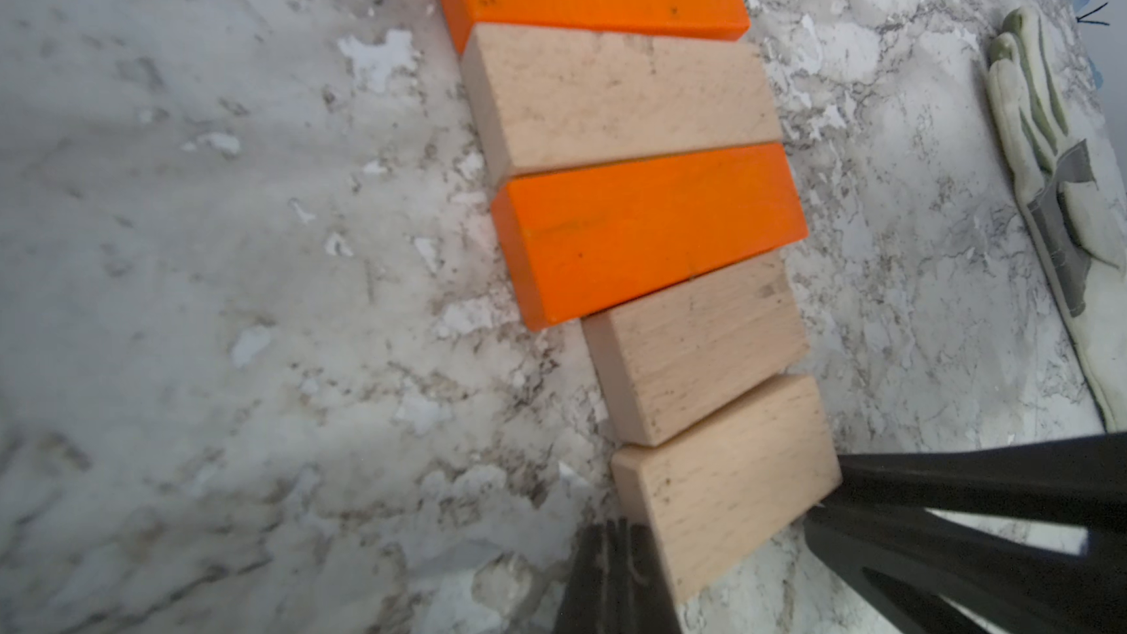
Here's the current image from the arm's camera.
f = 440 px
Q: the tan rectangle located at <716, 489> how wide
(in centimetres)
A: about 3.2 cm
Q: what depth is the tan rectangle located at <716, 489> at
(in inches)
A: about 4.0 in
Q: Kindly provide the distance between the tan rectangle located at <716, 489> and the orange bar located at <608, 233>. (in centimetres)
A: about 6.0 cm
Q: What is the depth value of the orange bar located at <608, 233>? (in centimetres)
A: about 9.7 cm
